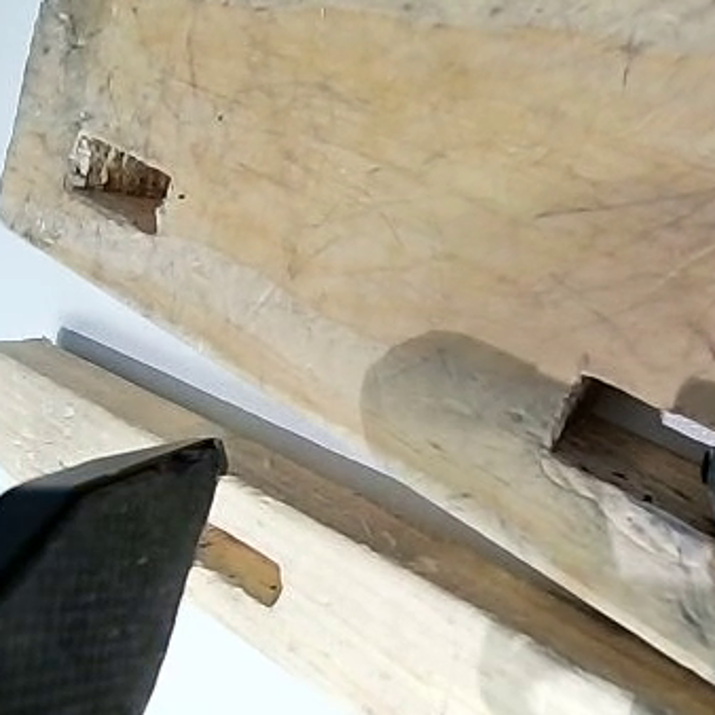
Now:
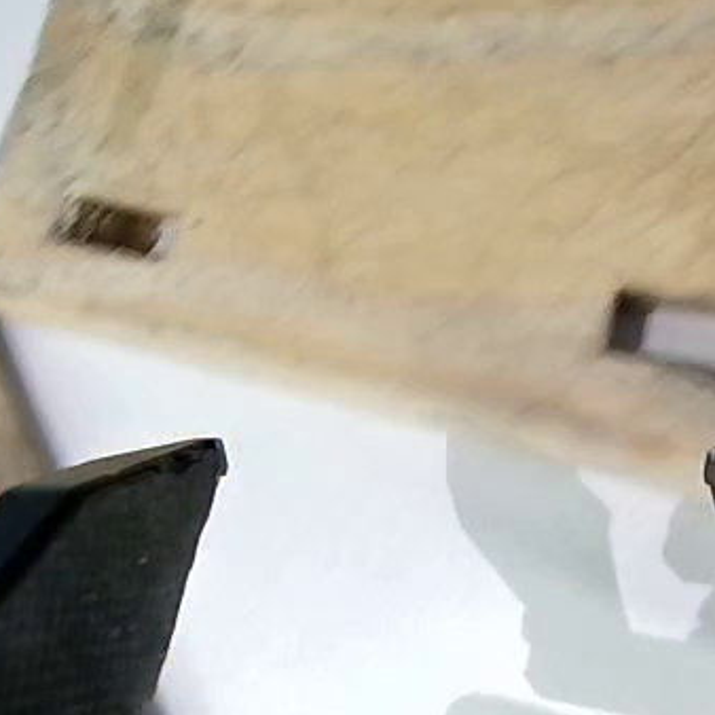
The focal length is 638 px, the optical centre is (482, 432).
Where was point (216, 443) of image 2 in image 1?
on the gripper
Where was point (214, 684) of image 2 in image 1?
out of view
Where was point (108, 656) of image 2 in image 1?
on the gripper
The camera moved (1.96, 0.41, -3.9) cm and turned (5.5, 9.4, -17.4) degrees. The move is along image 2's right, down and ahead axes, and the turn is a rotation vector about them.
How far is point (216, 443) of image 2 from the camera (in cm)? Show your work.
Match in image 1: it moves with the camera, so can't triangulate
Estimated depth ≈ 10.1 cm
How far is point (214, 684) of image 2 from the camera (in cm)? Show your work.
Match in image 1: out of view, so can't triangulate
Estimated depth ≈ 15.2 cm
